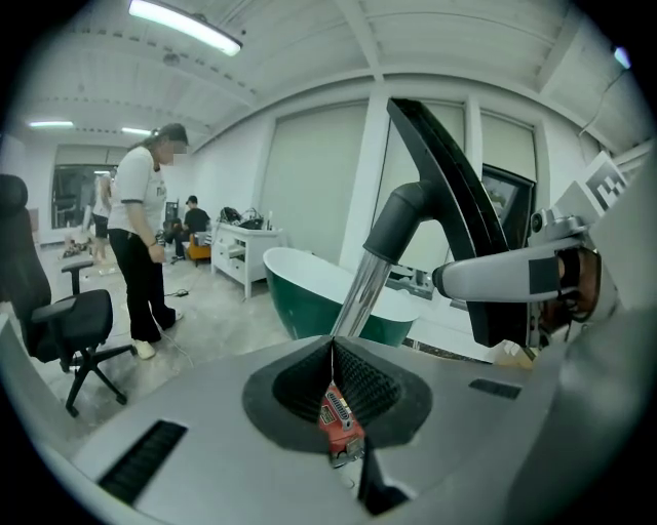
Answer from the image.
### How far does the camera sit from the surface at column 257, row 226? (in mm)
About 1672 mm from the camera.

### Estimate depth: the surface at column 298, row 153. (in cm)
Maybe 184.4 cm.

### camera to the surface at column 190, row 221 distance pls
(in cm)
Estimated at 205.1 cm.

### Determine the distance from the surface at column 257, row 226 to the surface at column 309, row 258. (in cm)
approx 75.3 cm

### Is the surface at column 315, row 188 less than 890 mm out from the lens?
No.

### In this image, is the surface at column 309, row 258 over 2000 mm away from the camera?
No.

